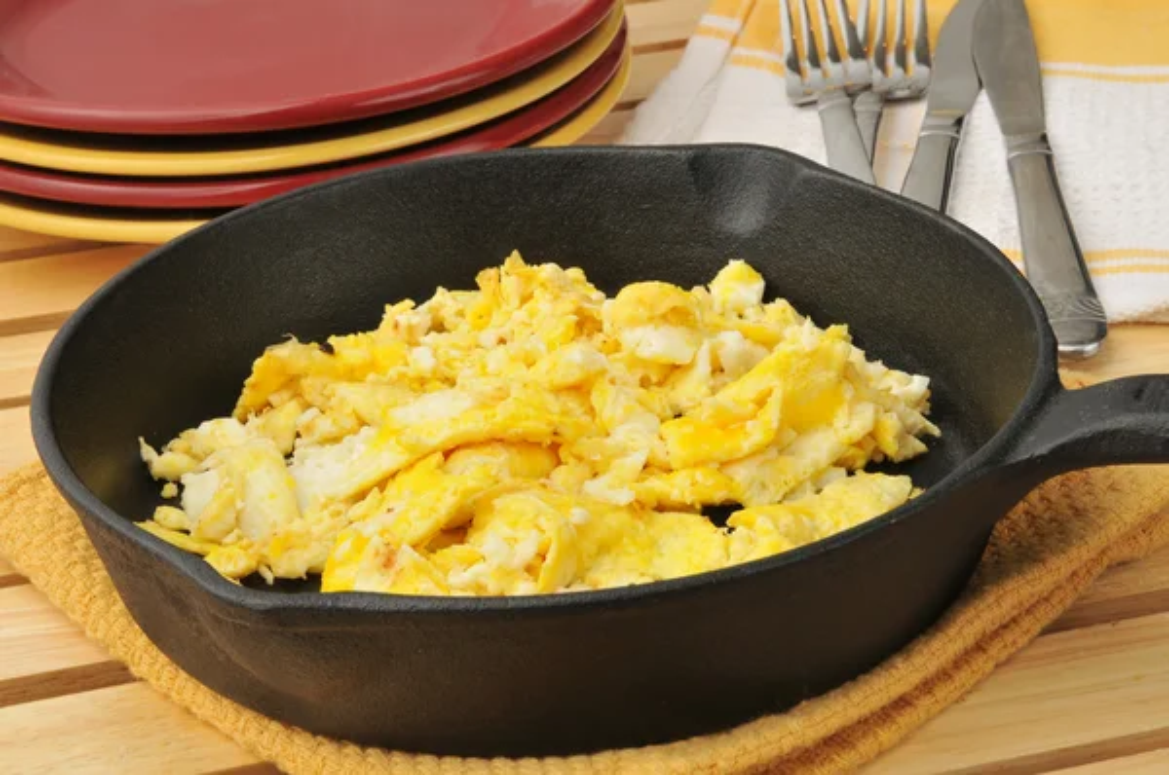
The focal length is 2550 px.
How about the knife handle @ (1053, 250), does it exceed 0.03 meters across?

No

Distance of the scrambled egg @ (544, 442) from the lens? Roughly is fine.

0.66 meters

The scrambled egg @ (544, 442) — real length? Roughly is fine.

0.20 meters

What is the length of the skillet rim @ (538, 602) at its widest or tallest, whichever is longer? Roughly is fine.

0.23 meters

